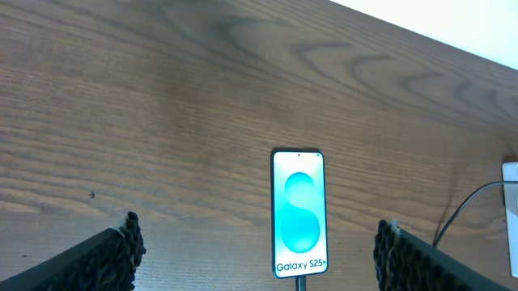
the phone seen at (299, 221) z distance from camera (centimetres) ... 33.4
left or right the phone seen at (299, 221) ... right
